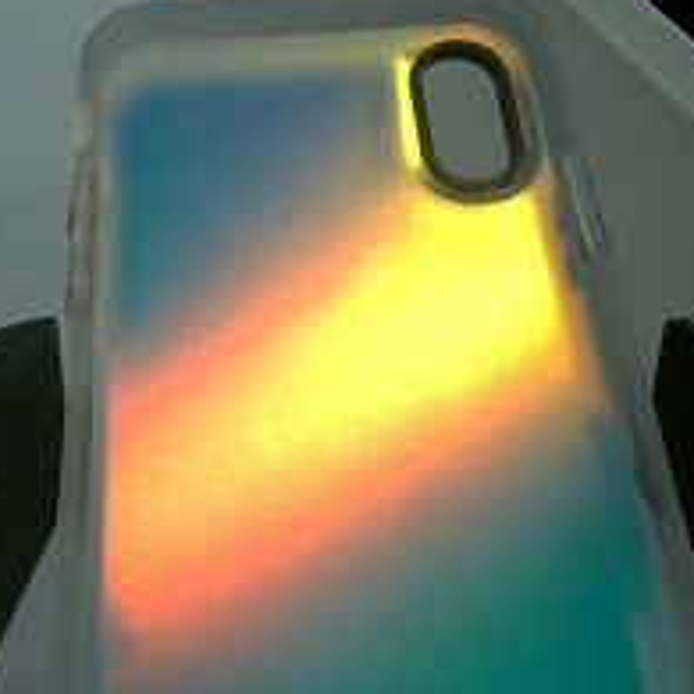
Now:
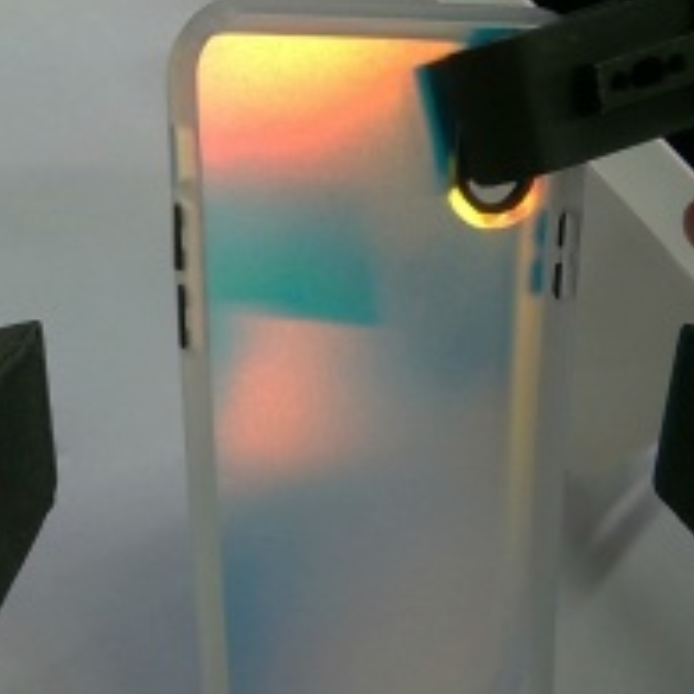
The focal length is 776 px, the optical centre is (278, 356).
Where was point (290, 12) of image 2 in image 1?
moved
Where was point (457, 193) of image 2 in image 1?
moved
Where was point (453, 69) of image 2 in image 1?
moved
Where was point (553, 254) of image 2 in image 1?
moved
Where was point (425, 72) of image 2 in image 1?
moved
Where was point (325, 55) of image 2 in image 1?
moved
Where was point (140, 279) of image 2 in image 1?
hidden
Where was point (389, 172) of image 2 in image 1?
moved
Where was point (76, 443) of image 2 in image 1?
hidden
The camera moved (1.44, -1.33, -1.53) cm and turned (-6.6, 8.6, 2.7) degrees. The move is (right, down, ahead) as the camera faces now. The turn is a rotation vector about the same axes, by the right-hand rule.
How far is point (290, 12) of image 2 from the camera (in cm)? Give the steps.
Same point in image 1: it moved, so can't triangulate
Depth by eye ≈ 12.2 cm
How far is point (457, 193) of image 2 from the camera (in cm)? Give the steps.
Same point in image 1: it moved, so can't triangulate
Depth by eye ≈ 13.6 cm
